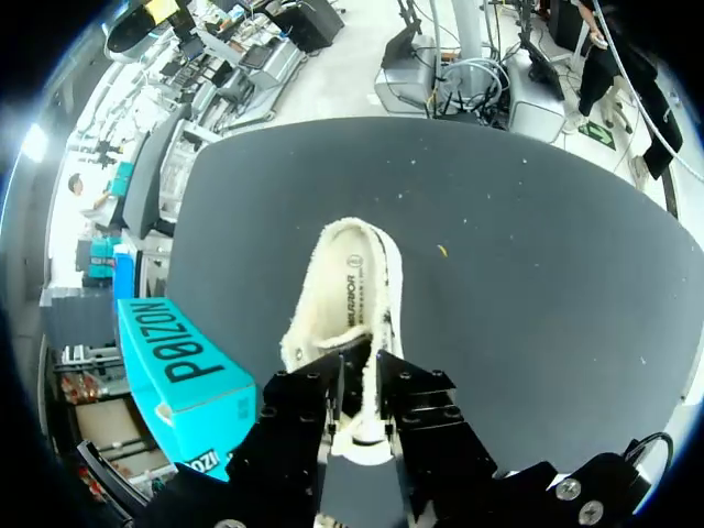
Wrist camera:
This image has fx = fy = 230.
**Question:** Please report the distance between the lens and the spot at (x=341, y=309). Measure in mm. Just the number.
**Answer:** 216

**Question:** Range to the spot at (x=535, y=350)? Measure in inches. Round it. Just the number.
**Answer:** 7

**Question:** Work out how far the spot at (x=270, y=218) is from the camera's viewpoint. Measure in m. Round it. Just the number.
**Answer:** 0.31

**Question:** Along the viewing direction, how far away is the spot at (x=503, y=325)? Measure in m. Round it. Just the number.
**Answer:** 0.19

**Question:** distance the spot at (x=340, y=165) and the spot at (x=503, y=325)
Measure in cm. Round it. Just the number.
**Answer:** 25

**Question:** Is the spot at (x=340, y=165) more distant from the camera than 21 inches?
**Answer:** No

